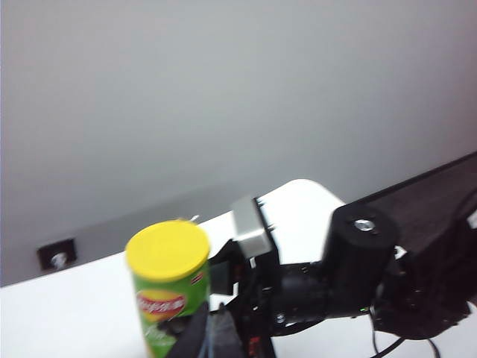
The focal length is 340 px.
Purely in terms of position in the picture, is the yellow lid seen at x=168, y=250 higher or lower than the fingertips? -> In the picture, the yellow lid seen at x=168, y=250 appears higher than the fingertips.
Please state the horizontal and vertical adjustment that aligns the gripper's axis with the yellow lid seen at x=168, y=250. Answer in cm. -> The gripper should go 5.8 cm left and 11.3 cm down.
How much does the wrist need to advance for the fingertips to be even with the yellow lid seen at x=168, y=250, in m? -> Around 0.158 m forward.
